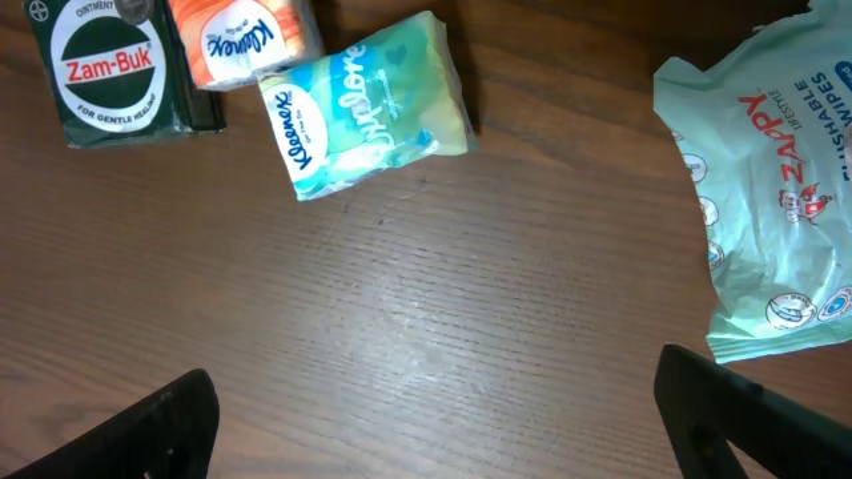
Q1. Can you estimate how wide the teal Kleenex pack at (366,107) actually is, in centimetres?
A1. 4.4cm

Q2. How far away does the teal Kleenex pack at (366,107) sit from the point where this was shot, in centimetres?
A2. 15.4cm

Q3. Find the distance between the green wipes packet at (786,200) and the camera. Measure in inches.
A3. 5.3in

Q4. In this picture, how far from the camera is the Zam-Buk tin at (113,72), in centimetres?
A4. 17.8cm

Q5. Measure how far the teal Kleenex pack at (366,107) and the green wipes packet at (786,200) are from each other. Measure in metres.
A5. 0.141m

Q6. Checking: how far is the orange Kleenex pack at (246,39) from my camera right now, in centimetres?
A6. 16.1cm

